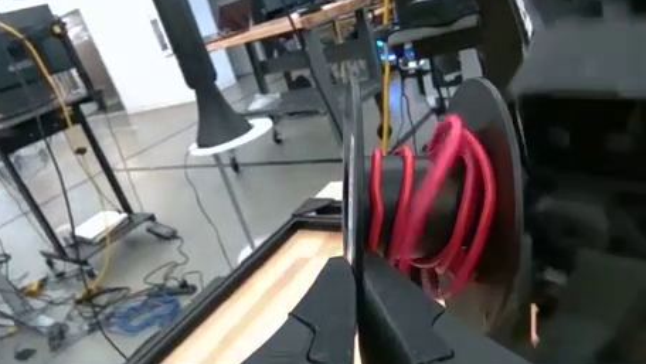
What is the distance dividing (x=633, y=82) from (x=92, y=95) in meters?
2.738

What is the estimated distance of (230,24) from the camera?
335.4 centimetres

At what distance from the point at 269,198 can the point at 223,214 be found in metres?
0.319

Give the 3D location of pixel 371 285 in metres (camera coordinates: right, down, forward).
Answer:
(0.009, 0.020, 0.087)

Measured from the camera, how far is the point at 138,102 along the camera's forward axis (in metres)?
5.332

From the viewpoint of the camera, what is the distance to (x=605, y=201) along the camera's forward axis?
15.8cm

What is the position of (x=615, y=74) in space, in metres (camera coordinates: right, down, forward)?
(0.094, -0.035, 0.150)

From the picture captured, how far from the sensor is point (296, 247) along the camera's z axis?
0.781m

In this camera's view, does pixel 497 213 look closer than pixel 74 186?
Yes

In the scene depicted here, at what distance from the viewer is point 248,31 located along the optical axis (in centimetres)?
296.7

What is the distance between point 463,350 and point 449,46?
1.011m

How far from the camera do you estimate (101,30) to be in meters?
5.051

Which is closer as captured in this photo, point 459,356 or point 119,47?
point 459,356

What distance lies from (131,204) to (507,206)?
3332 mm

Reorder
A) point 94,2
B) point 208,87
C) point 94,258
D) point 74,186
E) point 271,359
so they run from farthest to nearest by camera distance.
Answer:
point 94,2, point 74,186, point 94,258, point 208,87, point 271,359

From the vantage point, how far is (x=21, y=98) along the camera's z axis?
89.80 inches

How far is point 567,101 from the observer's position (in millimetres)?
153

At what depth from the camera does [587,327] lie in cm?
14.8

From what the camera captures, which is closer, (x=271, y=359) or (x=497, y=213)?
(x=271, y=359)

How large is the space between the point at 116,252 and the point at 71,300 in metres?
0.469

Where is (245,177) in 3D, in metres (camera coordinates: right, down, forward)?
(-0.571, -0.029, 3.381)

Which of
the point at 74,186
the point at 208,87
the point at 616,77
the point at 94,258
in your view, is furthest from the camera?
the point at 74,186

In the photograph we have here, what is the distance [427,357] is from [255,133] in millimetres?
1981
